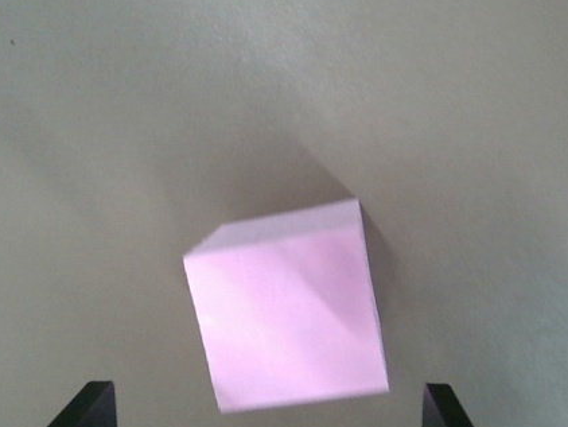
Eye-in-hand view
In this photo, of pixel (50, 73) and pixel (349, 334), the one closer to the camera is pixel (349, 334).
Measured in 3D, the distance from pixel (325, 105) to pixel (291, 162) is 29 mm.
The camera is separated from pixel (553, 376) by 237 mm.
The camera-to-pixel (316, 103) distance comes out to 227 mm.
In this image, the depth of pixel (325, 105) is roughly 227 mm.
